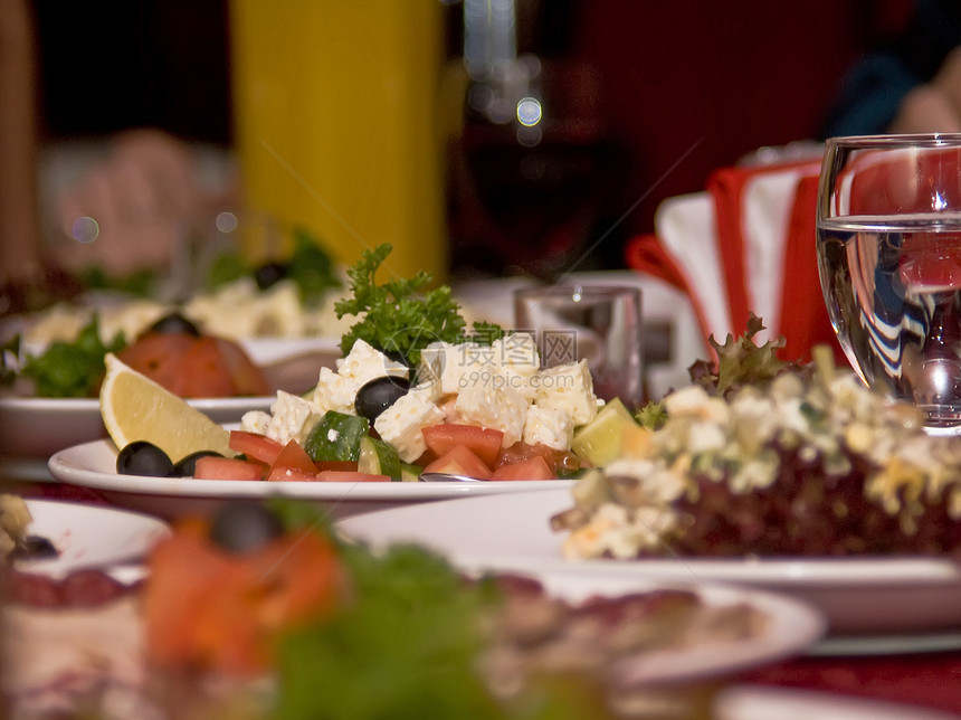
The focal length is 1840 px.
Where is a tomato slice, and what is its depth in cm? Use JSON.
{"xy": [235, 598], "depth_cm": 47.3}
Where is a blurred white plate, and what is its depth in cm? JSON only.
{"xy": [221, 490], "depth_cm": 64.1}
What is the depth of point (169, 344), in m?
0.885
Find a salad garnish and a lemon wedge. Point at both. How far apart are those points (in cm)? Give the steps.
Salad garnish: at (401, 311), depth ≈ 73.5 cm
Lemon wedge: at (154, 415), depth ≈ 76.7 cm
Gap in the image plane ≈ 11.2 cm
Depth gap = 76.7 − 73.5 = 3.2 cm
Straight-line distance = √(gap in the image plane² + depth gap²) = √(11.2² + 3.2²) = 11.6 cm
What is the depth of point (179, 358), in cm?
88.1
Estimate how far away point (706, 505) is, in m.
0.535
